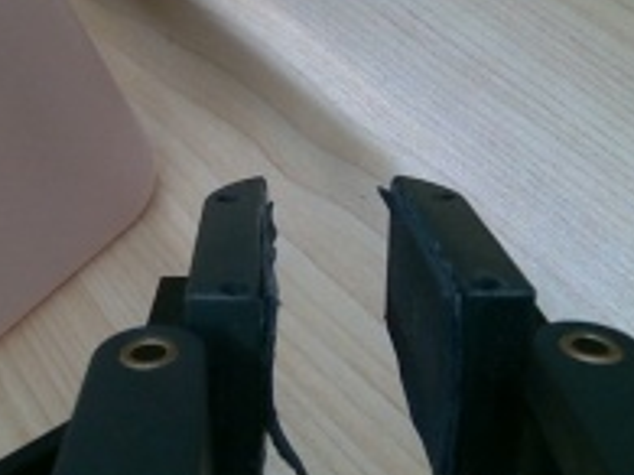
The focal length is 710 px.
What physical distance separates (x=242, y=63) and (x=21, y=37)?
0.350 feet

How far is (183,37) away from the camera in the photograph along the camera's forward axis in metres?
0.242

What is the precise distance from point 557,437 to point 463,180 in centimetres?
15.2

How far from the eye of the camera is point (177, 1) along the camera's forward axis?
24.8 cm

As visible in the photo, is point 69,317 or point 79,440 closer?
point 79,440

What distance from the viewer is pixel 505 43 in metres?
0.228

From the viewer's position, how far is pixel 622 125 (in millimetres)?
214

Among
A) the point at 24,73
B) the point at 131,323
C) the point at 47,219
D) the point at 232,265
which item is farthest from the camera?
the point at 131,323

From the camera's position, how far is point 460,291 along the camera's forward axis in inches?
2.97

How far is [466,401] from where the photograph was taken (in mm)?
78

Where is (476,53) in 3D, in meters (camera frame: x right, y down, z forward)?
(0.051, -0.059, 0.228)

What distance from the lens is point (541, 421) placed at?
70 millimetres

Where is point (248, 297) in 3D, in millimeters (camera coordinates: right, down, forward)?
(-7, 6, 74)

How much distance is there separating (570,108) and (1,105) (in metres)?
0.162

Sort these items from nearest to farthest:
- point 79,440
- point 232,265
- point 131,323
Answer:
point 79,440
point 232,265
point 131,323

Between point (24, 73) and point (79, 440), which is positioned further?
point (24, 73)

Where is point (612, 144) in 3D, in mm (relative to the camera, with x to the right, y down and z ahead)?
(87, -28, 212)

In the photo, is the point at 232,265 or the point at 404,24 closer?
the point at 232,265

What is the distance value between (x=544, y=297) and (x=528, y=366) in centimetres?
13.1

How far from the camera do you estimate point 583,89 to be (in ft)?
0.720

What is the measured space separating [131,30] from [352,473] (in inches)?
6.50

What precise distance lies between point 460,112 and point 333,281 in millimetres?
67

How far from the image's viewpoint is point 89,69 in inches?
6.48
